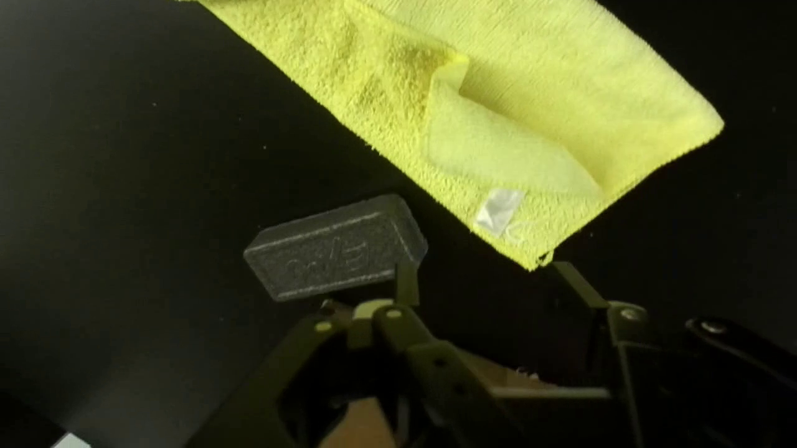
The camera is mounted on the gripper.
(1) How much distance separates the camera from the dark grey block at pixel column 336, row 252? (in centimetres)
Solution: Roughly 31.5 cm.
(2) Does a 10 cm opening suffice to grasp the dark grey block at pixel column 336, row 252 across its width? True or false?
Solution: True.
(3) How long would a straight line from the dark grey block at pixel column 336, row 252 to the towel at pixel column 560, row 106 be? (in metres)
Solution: Roughly 0.169 m.
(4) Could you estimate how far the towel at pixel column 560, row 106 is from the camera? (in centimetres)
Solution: Roughly 24.2 cm.
